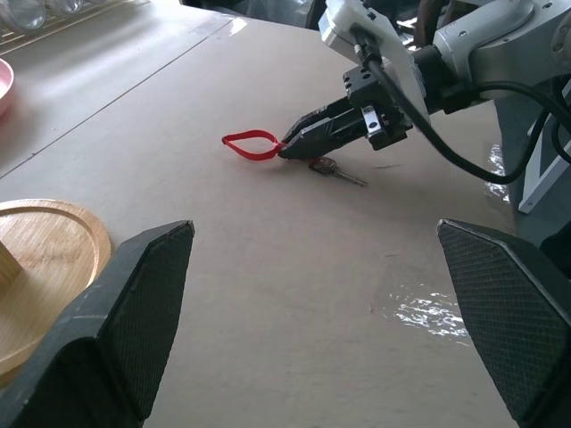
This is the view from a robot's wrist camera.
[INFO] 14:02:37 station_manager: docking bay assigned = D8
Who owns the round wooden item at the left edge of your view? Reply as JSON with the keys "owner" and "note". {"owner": null, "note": "The photo doesn't show who owns it, so I can't tell."}
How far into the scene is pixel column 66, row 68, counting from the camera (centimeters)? 41 centimetres
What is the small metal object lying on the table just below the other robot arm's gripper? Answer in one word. Key
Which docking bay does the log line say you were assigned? The log line says the assigned docking bay is D8.
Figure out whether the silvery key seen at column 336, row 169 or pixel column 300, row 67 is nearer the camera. the silvery key seen at column 336, row 169
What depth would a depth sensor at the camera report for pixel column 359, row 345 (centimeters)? 20 centimetres
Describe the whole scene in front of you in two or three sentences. My two dark gripper fingers frame a pale tabletop, and another robot arm reaches in from the upper right with its gripper at a red loop beside a key. A round wooden item sits at the left edge, with part of something pink above it. Shiny patches that look like clear tape or plastic are on the right side of the table.
